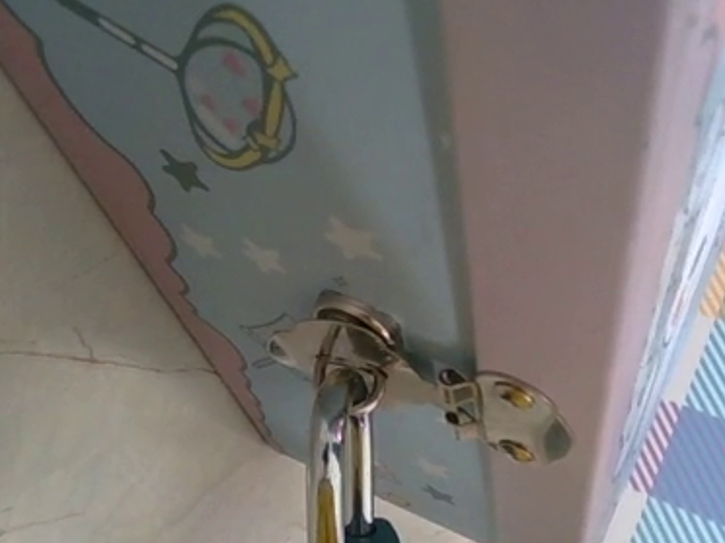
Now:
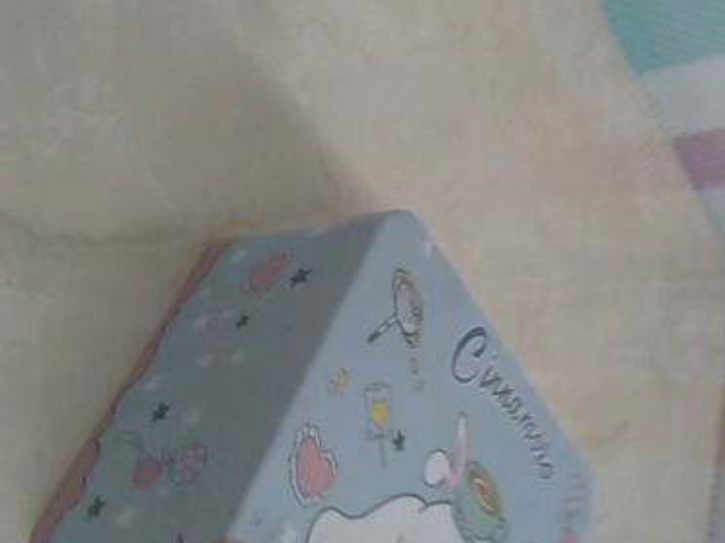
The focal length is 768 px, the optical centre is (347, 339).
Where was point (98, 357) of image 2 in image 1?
out of view
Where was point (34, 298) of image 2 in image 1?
out of view
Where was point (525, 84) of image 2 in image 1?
out of view
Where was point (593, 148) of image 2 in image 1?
out of view
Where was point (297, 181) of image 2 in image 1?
out of view
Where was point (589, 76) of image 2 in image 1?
out of view
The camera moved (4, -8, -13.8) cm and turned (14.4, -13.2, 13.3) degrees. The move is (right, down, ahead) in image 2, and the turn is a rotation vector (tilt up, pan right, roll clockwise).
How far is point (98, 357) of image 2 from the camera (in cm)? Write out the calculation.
Same point in image 1: out of view, so can't triangulate
Estimated depth: about 22.5 cm
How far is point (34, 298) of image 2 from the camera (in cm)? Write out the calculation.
Same point in image 1: out of view, so can't triangulate
Estimated depth: about 21.0 cm
